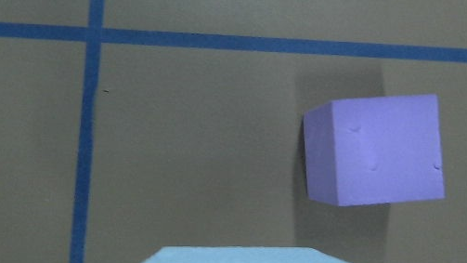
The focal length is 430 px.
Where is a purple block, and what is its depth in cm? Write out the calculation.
Pixel: (373, 149)
Edge pixels: (306, 155), (439, 145)
Apparent size = sqrt((439 - 306)^2 + (155 - 145)^2) = 133 px
Physical size: about 7.8 cm
Depth = focal length * physical size / apparent size = 430 * 7.8 / 133 = 25.2 cm
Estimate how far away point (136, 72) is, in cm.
29.5
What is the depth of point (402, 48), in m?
0.30
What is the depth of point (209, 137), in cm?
29.6
